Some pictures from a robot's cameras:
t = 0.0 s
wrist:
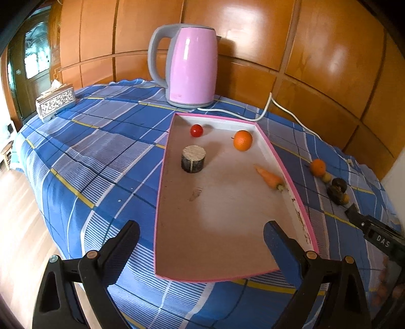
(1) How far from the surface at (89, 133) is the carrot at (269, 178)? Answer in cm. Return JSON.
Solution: {"estimate_cm": 39.4}
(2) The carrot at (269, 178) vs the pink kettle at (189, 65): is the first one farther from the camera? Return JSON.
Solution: {"estimate": false}
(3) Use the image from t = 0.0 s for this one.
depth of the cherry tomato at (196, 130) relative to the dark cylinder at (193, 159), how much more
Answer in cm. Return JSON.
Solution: {"estimate_cm": 7.0}
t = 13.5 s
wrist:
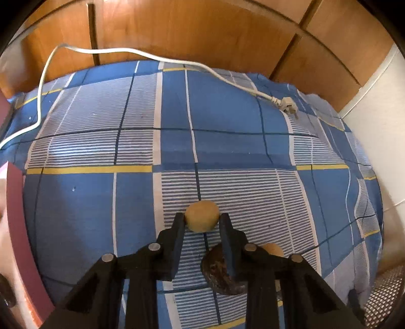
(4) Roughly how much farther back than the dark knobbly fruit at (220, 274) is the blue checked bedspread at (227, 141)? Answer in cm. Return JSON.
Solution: {"estimate_cm": 7.8}
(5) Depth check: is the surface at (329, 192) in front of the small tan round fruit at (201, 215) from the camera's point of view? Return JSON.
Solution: {"estimate": false}
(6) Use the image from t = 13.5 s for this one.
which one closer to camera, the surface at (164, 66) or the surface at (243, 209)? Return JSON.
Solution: {"estimate": "surface at (243, 209)"}
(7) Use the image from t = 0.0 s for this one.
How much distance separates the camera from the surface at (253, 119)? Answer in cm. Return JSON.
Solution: {"estimate_cm": 39.7}
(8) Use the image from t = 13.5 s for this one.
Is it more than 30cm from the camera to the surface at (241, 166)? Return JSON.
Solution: {"estimate": false}
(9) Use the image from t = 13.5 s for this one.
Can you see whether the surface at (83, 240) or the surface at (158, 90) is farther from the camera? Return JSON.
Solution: {"estimate": "surface at (158, 90)"}
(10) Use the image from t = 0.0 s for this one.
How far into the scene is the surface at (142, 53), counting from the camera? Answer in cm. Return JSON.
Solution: {"estimate_cm": 49.4}
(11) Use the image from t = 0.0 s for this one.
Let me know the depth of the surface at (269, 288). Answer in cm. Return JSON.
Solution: {"estimate_cm": 13.1}
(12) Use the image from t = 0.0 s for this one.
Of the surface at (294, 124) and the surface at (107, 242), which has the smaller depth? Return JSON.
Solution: {"estimate": "surface at (107, 242)"}
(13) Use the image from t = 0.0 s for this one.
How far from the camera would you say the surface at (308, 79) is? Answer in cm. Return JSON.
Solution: {"estimate_cm": 35.7}
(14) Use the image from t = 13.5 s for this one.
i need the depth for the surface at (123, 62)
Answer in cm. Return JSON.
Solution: {"estimate_cm": 18.8}
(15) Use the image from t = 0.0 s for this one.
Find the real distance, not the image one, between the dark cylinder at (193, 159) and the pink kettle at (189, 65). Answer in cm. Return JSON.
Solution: {"estimate_cm": 27.2}
